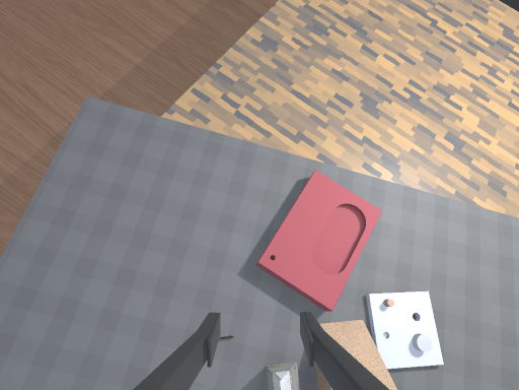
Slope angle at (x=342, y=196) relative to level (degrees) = 0
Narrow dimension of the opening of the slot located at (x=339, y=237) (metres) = 0.041
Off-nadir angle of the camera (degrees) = 21
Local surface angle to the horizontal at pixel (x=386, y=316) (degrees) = 0
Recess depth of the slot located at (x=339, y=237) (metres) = 0.008
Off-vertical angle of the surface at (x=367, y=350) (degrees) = 50
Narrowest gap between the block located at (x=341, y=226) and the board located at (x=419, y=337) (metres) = 0.032
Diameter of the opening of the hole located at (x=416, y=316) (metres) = 0.009
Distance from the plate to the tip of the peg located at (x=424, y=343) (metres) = 0.010
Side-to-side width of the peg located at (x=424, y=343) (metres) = 0.017
